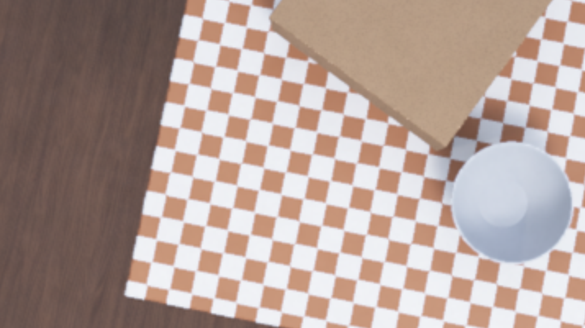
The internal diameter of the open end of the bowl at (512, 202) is 12.4 centimetres.
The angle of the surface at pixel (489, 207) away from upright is 89 deg.
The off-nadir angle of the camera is 3 deg.
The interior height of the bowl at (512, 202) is 6.2 centimetres.
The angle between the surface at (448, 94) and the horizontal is 0 deg.
